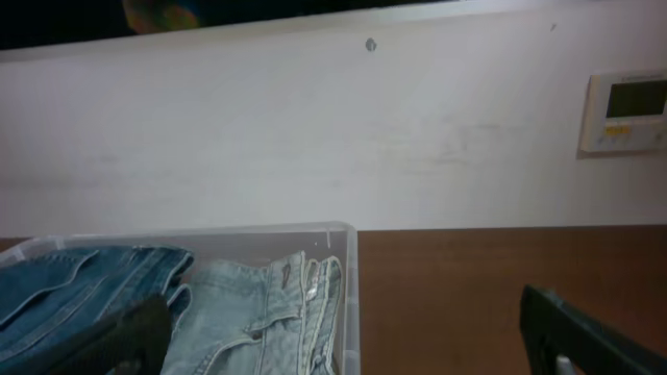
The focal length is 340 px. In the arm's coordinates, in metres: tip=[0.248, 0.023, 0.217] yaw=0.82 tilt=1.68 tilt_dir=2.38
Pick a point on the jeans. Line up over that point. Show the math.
Jeans: pixel (255, 329)
Spot straight below the gripper: below the picture
Gap right in the picture ≈ -0.075 m
Gap up in the picture ≈ 0.154 m
Picture right, in the arm's axes = (cos(yaw), sin(yaw)) = (cos(0.82), sin(0.82)) = (0.682, 0.731)
Picture up, in the arm's axes = (-sin(yaw), cos(yaw)) = (-0.731, 0.682)
Move = gap right × picture right + gap up × picture up = -0.075 × (0.682, 0.731) + 0.154 × (-0.731, 0.682) = (-0.164, 0.050) m
Goal = tip + move = (0.248, 0.023) + (-0.164, 0.050) = (0.084, 0.073) m
Distance to move = √((-0.164)² + 0.050²) = 0.171 m
Already lined up (within 0.02 m)? 0.171 ≥ 0.02, so no
